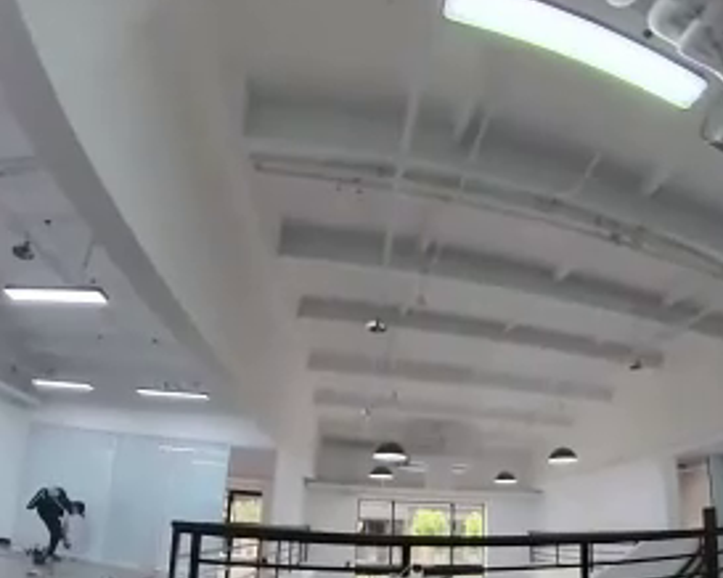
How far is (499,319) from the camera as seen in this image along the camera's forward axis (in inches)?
185.18

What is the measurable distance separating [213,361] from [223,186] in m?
1.159

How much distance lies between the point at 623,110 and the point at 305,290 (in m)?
3.534

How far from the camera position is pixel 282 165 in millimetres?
2874

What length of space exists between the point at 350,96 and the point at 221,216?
41.65 inches

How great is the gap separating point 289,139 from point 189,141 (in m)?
0.670

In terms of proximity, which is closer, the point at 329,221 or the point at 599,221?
the point at 599,221

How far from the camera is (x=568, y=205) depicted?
108.18 inches

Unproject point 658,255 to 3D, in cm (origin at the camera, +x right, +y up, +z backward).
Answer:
(233.8, 42.0, -276.5)

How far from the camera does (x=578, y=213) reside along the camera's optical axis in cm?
274.3

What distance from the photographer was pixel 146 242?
180.5cm

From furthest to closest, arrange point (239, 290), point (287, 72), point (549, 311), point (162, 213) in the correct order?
point (549, 311)
point (239, 290)
point (287, 72)
point (162, 213)

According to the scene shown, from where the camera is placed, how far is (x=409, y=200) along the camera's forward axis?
3.263 meters

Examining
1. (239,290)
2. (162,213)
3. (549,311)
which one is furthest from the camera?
(549,311)

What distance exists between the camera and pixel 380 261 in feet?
12.341

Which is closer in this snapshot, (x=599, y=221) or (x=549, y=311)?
(x=599, y=221)

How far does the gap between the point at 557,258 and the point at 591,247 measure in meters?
0.340

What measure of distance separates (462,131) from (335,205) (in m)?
1.244

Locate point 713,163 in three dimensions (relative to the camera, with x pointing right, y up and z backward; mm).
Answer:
(2280, 1064, -2164)

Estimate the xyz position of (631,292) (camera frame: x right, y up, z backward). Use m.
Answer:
(2.803, 0.115, -3.688)

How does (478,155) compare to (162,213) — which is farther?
(478,155)

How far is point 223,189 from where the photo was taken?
2677 mm

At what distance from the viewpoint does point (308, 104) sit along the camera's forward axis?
2616mm
